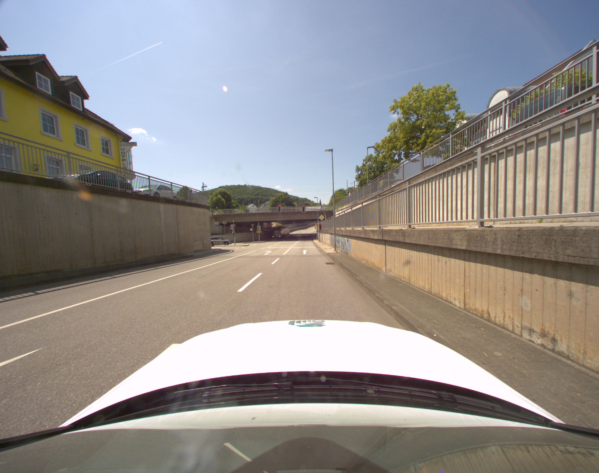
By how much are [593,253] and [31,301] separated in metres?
10.1

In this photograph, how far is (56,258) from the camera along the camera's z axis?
350 inches

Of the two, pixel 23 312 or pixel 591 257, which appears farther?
pixel 23 312

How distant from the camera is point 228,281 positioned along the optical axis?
773cm

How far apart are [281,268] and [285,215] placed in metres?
43.6

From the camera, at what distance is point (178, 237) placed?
17510mm

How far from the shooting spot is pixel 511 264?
2931 millimetres

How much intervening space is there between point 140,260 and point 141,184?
15.1 ft

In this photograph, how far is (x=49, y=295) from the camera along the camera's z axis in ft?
19.7

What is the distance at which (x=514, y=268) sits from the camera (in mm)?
2906

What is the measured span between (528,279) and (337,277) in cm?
558

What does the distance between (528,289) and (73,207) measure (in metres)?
14.5

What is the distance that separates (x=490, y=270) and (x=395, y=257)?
3471mm

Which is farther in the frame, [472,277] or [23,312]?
[23,312]

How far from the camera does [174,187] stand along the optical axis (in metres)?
17.4

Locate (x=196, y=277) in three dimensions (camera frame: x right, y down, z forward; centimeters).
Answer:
(-398, 157, 834)

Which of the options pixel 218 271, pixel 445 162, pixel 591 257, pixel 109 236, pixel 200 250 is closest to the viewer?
pixel 591 257

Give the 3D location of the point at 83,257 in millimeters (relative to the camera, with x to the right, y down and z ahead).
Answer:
(-9788, 982, 9940)

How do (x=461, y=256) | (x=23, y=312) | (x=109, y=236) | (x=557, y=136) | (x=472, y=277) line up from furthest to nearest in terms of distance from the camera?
(x=109, y=236) → (x=23, y=312) → (x=461, y=256) → (x=472, y=277) → (x=557, y=136)

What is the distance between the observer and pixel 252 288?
21.7 ft

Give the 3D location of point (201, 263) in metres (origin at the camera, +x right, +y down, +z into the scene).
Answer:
(-6.01, 1.63, 13.22)

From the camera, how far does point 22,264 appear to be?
7821 millimetres
